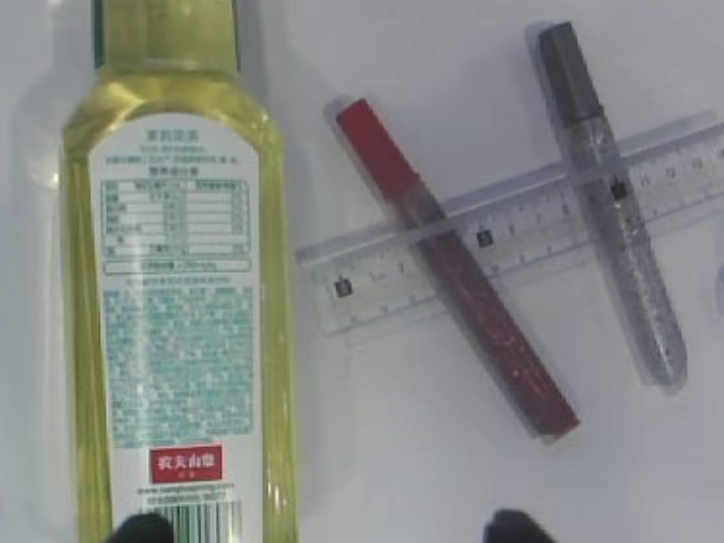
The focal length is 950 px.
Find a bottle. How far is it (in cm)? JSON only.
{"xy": [176, 238], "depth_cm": 24.3}
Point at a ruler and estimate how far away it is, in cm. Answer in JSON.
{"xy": [524, 225], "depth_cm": 31.5}
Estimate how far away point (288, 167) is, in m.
0.31
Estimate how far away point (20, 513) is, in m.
0.29
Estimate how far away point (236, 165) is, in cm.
24.8
